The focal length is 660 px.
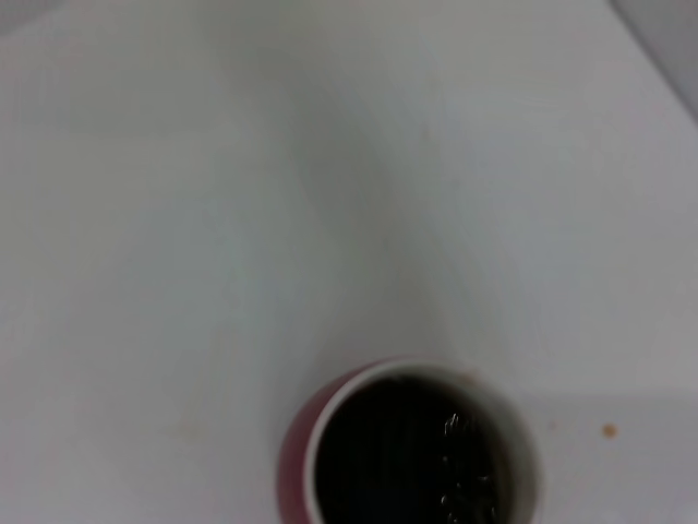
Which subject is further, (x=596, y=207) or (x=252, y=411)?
(x=596, y=207)

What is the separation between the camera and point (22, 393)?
0.28 m

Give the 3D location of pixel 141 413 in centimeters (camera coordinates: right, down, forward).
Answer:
(-9.3, 6.5, 28.7)

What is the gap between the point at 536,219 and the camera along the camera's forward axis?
35.3cm

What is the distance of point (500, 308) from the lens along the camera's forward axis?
0.33 meters

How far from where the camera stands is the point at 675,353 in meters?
0.34

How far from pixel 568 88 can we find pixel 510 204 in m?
0.09

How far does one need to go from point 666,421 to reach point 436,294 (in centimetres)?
12.8

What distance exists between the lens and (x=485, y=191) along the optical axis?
1.161ft

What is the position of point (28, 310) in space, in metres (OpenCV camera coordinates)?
(-0.145, 0.021, 0.295)

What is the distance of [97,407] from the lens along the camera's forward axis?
0.936 feet

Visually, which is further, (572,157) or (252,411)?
(572,157)

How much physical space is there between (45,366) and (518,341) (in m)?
0.22

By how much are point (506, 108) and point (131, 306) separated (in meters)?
0.23

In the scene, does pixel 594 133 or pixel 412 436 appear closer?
pixel 412 436

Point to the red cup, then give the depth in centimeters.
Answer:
[406,450], 28.5 centimeters

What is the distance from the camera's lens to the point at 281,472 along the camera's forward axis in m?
0.29

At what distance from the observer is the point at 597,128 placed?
0.38 meters
